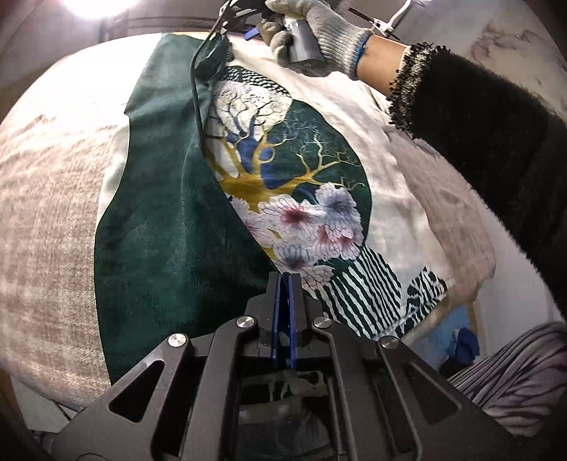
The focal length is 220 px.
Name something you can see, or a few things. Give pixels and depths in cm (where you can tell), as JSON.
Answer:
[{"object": "garment", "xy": [301, 199], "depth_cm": 19.1}, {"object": "shirt", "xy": [160, 231], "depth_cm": 13.1}, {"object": "checked cloth", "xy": [46, 220]}]

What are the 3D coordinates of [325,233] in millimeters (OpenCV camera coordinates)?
(35, 8, 183)

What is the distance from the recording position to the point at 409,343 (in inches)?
6.37

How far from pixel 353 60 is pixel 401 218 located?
0.189 m

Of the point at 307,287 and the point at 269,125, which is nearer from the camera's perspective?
the point at 307,287

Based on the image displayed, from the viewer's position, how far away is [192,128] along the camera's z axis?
0.181 metres

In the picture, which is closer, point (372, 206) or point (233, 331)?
point (233, 331)

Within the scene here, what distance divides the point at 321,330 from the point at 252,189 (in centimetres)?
12.9

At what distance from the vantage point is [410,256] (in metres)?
0.212

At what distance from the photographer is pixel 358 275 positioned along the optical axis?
17.5cm

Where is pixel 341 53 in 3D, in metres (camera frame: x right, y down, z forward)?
(0.060, -0.178, 0.171)

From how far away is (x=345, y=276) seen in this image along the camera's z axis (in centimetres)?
17.0

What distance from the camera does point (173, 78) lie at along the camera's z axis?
0.692ft

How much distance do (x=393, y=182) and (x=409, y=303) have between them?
0.161 m

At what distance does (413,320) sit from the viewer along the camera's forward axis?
0.568 feet

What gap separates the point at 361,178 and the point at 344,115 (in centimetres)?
13.8

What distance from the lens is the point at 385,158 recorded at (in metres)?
0.291

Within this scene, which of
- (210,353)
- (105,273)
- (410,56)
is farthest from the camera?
(410,56)
